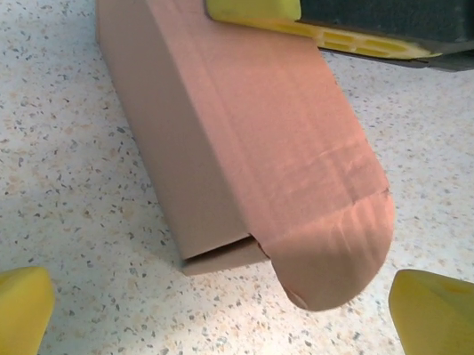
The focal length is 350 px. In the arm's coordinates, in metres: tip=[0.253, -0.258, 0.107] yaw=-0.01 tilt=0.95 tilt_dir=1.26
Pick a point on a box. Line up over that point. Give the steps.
Box: pixel (261, 164)
Spot straight below the gripper: (149, 298)
Gap right in the image ≈ 0.007 m
Gap up in the image ≈ 0.032 m
Image right, in the arm's axes = (cos(yaw), sin(yaw)) = (cos(-0.01), sin(-0.01)) = (1.000, -0.010)
Image up, in the arm's axes = (-sin(yaw), cos(yaw)) = (0.010, 1.000)
Move = gap right · image right + gap up · image up = 0.007 · (1.000, -0.010) + 0.032 · (0.010, 1.000) = (0.007, 0.032) m
Goal = tip + move = (0.253, -0.258) + (0.007, 0.032) = (0.260, -0.226) m
Distance to move = √(0.007² + 0.032²) = 0.033 m
Lined up before moving (within 0.02 m)? 0.033 ≥ 0.02, so no
